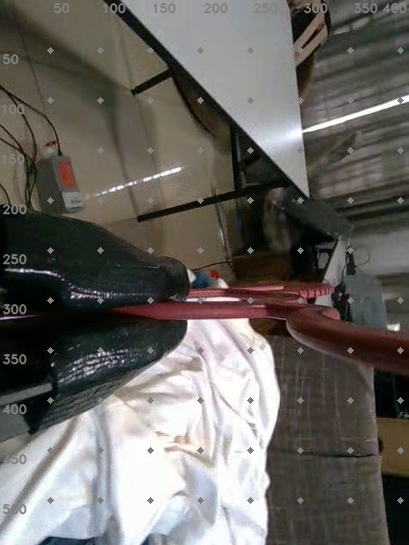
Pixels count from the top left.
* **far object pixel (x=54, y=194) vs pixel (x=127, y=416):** pixel (x=54, y=194)
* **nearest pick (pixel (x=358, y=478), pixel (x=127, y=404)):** pixel (x=127, y=404)
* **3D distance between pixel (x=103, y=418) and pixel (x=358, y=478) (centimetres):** 48.8
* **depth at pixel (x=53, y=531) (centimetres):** 17.4
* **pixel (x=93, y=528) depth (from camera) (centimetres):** 18.3
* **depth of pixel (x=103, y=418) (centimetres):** 19.5
